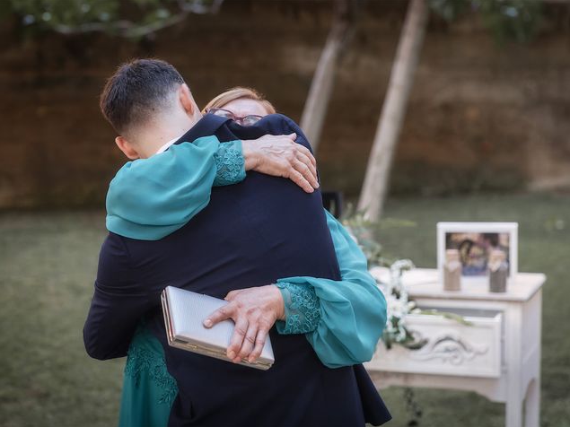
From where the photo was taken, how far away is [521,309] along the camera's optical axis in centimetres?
346

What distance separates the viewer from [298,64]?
38.5ft

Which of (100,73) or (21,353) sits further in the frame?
(100,73)

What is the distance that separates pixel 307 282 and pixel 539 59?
37.5 feet

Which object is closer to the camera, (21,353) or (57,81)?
(21,353)

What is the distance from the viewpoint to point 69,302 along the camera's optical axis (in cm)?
717

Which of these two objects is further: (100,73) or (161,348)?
(100,73)

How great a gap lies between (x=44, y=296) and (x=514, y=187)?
7289 mm

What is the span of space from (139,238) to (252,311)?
0.88ft

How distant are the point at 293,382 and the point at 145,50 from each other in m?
10.1

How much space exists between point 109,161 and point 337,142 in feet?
10.4

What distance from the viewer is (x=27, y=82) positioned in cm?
1125

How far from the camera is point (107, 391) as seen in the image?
520cm

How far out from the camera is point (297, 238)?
175 cm

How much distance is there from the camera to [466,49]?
1212 centimetres

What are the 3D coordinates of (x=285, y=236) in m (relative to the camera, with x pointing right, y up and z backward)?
(0.00, -0.05, -1.73)

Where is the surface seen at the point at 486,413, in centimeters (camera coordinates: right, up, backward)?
(112, -111, -468)

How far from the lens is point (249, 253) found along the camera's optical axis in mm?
1713

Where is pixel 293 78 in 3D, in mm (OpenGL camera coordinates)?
(112, 1879, -11744)

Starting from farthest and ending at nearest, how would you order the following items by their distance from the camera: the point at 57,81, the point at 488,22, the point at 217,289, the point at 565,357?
the point at 57,81
the point at 488,22
the point at 565,357
the point at 217,289

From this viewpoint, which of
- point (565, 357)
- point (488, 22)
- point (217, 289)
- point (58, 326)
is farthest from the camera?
point (488, 22)

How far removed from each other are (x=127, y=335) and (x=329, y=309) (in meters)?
0.46

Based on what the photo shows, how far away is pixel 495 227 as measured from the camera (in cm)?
377
